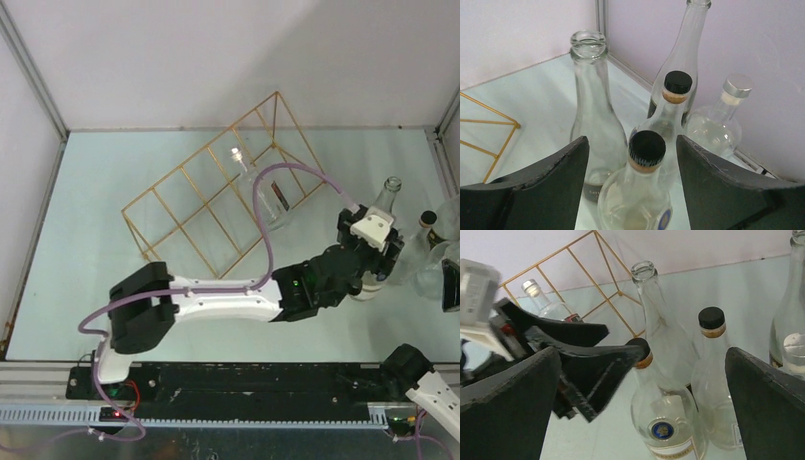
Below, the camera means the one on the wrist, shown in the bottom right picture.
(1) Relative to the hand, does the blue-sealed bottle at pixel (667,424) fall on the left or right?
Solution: right
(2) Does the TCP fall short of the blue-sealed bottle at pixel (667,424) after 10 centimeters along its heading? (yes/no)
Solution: no
